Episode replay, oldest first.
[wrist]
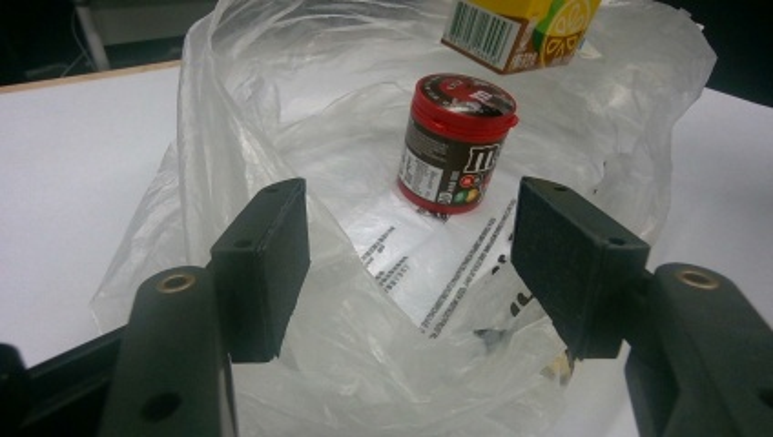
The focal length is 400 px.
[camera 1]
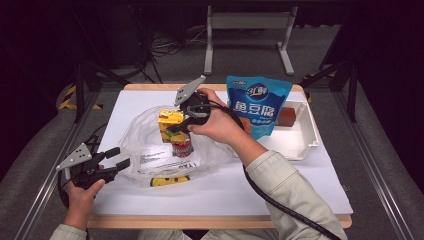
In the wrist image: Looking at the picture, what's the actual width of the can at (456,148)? 6.1 cm.
